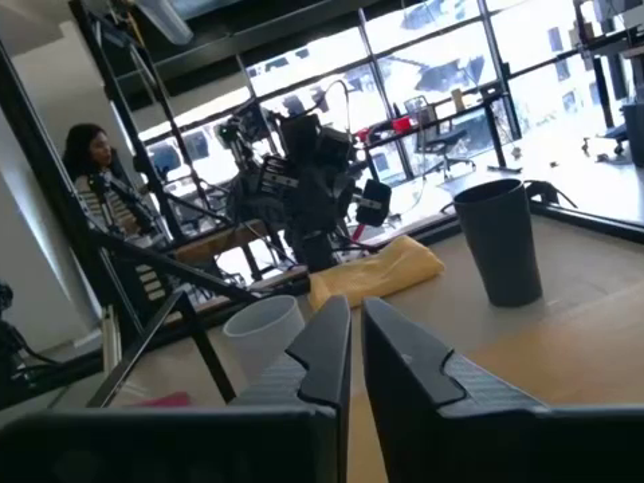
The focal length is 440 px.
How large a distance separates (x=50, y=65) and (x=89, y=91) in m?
0.399

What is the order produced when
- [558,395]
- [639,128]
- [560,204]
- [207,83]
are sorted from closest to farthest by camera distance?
[558,395], [560,204], [639,128], [207,83]

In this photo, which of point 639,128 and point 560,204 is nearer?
point 560,204

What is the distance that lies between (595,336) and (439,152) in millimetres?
4008

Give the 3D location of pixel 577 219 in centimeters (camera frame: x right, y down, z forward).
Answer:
(37.4, -3.2, 63.0)

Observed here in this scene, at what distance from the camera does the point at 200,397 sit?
0.538m

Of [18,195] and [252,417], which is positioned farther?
[18,195]

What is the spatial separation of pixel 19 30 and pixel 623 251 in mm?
4827

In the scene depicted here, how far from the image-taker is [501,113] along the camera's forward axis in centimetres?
419.8

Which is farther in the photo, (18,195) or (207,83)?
(207,83)

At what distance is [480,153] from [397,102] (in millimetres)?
979

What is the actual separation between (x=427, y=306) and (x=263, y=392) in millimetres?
519

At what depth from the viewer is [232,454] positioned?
34 millimetres

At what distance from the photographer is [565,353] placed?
0.310 metres

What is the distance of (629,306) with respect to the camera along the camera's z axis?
333 millimetres

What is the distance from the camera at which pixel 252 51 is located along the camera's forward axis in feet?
14.560

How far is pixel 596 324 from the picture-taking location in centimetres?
32.8

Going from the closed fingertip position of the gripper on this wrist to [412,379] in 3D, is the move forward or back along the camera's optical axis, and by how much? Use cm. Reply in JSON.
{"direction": "back", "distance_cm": 4.0}

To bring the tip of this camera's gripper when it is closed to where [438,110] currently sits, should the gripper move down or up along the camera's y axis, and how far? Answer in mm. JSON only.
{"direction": "up", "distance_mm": 1259}

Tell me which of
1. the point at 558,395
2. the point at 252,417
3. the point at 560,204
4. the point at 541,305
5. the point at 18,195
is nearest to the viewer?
the point at 252,417

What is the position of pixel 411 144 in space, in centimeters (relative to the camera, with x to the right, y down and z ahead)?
(85.7, -93.4, 417.5)

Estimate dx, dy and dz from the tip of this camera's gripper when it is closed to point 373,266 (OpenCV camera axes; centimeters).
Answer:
(7.0, 2.0, 58.1)

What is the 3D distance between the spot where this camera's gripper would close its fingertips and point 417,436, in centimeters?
4.3

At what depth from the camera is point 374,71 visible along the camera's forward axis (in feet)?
14.328

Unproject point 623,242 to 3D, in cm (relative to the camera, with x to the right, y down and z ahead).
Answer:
(37.1, 0.1, 52.9)

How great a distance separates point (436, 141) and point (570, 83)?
136.4cm

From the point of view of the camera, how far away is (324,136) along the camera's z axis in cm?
61.5
